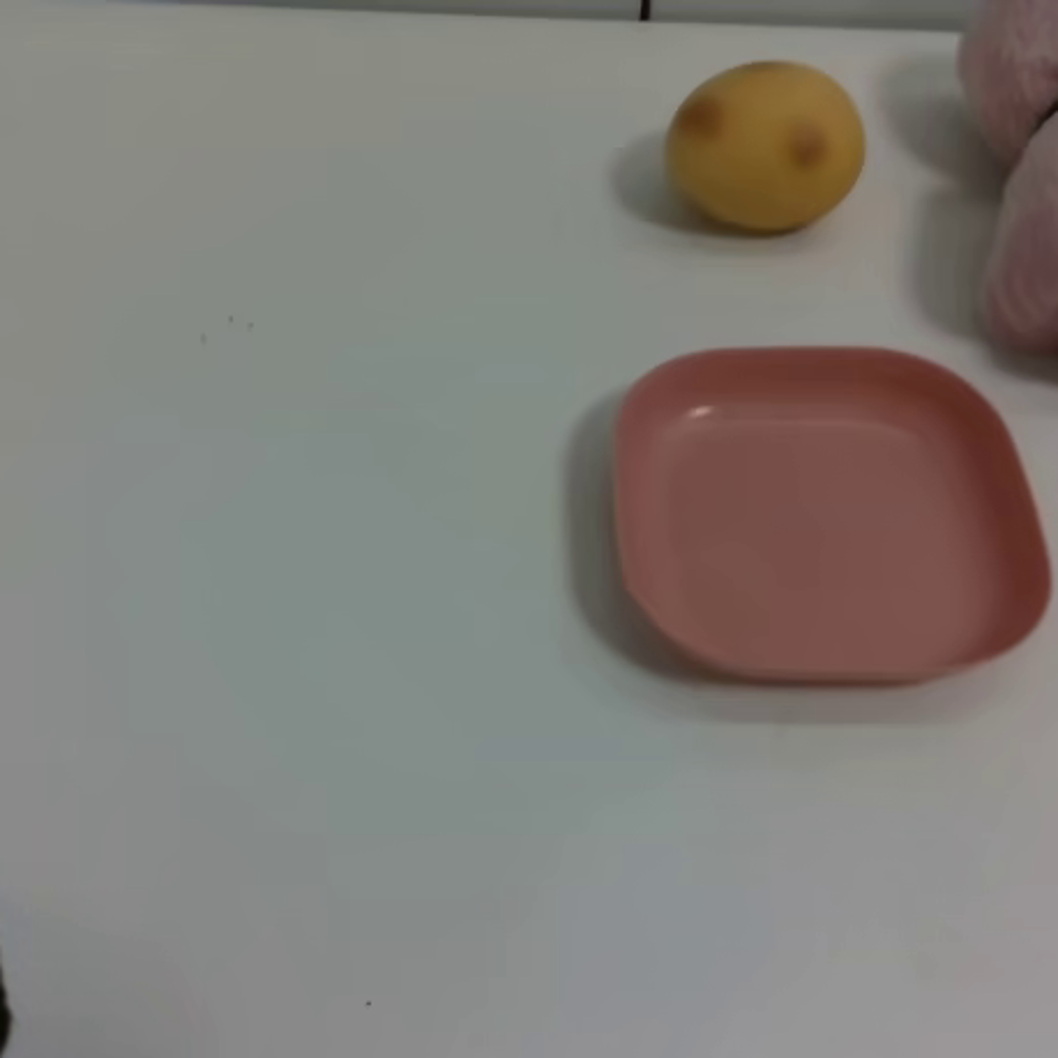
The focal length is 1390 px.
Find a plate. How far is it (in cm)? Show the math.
Position in the image: (824, 515)
Edge pixels: (616, 515), (1038, 515)
Apparent size = 1038 − 616 = 422 px
Actual size ≈ 13.4 cm
Depth = focal length × actual size / apparent size = 1390 × 13.4 / 422 = 44.1 cm
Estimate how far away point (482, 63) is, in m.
0.63
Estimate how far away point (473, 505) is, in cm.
46.4
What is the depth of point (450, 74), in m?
0.62
